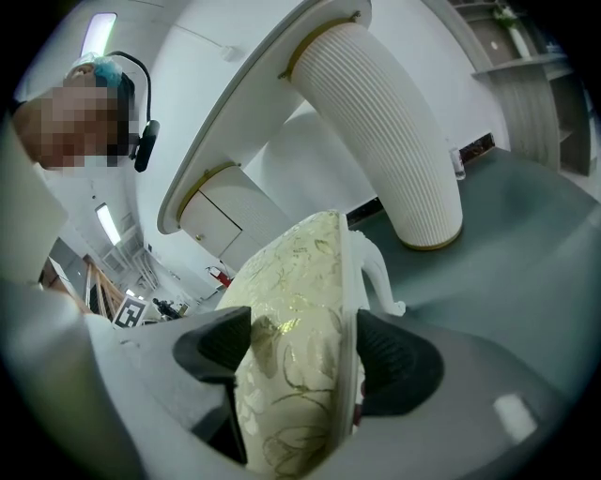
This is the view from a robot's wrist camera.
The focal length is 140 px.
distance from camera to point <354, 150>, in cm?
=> Approx. 37.1 cm
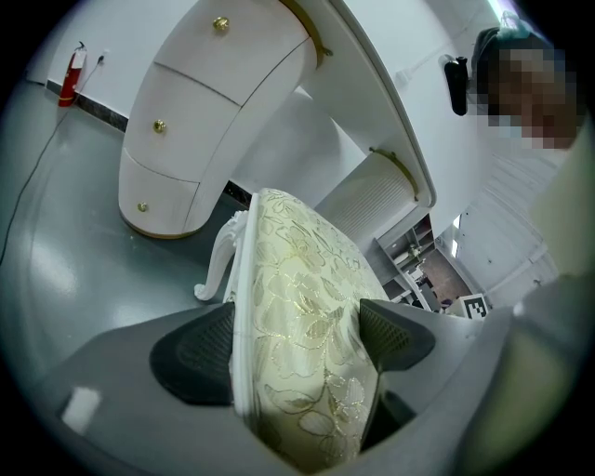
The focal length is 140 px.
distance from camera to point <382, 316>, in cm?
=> Approx. 6.2 cm
